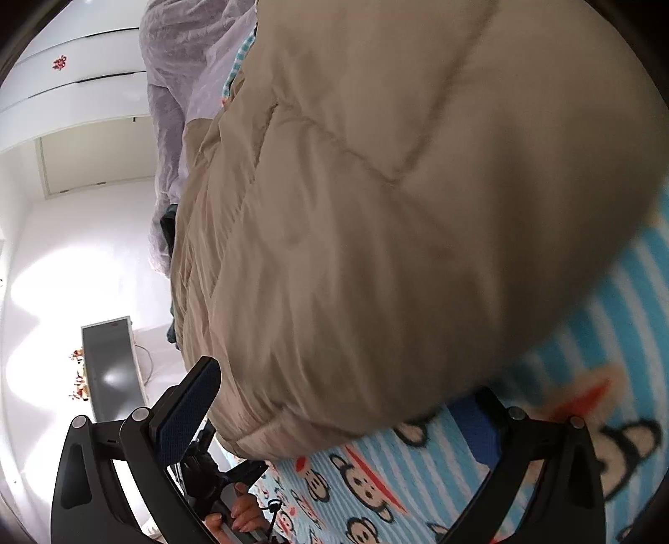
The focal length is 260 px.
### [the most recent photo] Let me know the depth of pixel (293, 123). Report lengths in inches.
2.5 inches.

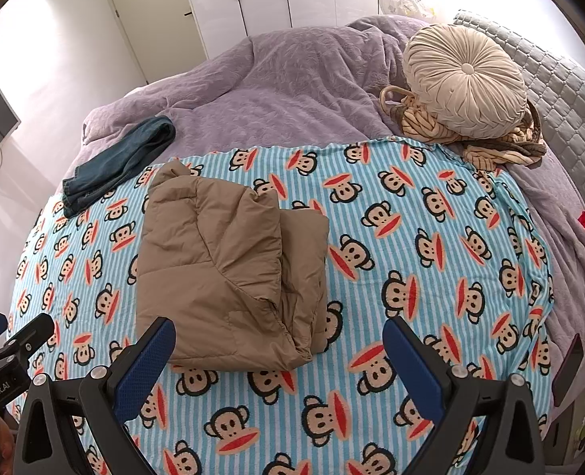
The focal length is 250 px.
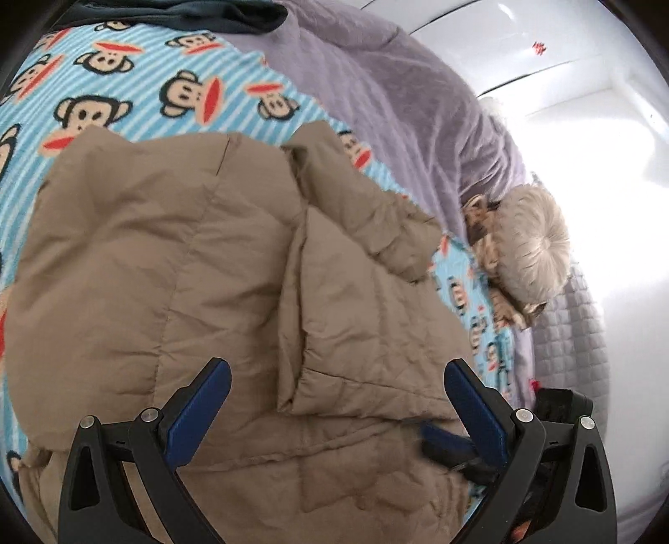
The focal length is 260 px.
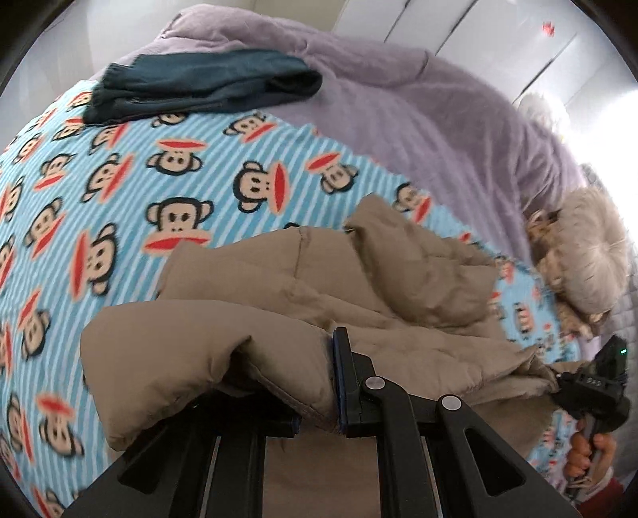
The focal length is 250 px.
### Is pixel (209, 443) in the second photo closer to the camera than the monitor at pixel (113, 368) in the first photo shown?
Yes.

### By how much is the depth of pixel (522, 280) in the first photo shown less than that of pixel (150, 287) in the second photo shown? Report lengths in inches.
10.7 inches.

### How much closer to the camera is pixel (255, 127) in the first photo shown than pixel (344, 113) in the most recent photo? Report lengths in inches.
13.6 inches.

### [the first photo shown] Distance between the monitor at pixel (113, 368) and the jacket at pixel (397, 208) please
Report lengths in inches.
76.3 inches.

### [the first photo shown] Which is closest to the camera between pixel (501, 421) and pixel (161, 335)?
Pixel (501, 421).

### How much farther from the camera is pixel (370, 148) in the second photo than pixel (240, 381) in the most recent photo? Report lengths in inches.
19.4 inches.

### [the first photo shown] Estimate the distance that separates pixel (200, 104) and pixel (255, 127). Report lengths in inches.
22.6 inches.

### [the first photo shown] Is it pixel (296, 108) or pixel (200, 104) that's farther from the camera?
Pixel (200, 104).

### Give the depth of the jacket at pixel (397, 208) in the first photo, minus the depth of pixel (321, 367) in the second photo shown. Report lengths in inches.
-11.1 inches.

